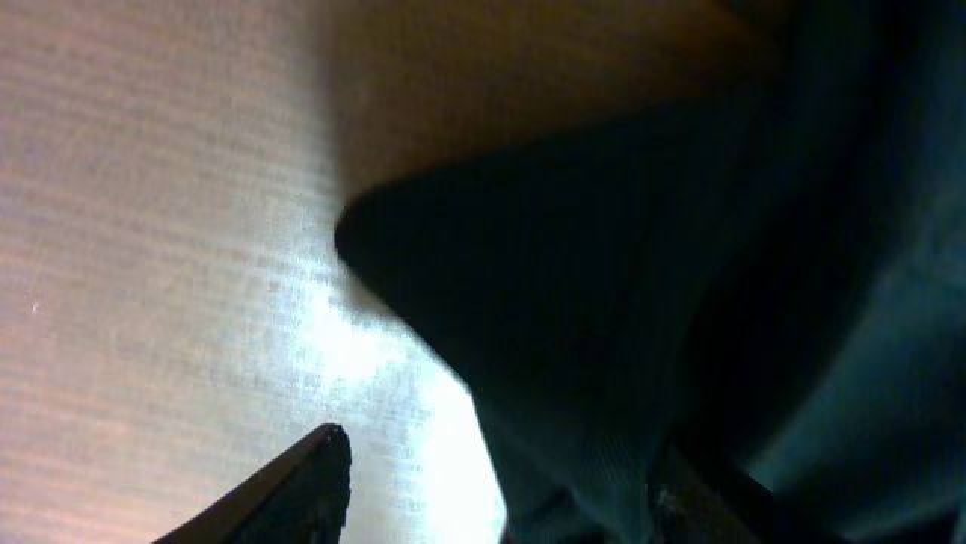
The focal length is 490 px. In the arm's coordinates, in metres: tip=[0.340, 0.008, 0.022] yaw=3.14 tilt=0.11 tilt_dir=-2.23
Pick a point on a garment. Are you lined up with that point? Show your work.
Garment: at (679, 271)
Where the gripper would land: (475, 362)
Error right in the picture ≈ 0.048 m
Error up in the picture ≈ 0.025 m
Picture right, in the arm's axes = (cos(yaw), sin(yaw)) = (cos(3.14), sin(3.14)) = (-1.000, 0.002)
Picture up, in the arm's axes = (-sin(yaw), cos(yaw)) = (-0.002, -1.000)
Move = error right · picture right + error up · picture up = 0.048 · (-1.000, 0.002) + 0.025 · (-0.002, -1.000) = (-0.048, -0.025) m
Goal = tip + move = (0.340, 0.008) + (-0.048, -0.025) = (0.292, -0.017) m
Distance to move = √((-0.048)² + (-0.025)²) = 0.054 m
Lined up (within 0.02 m)? 0.054 ≥ 0.02, so no
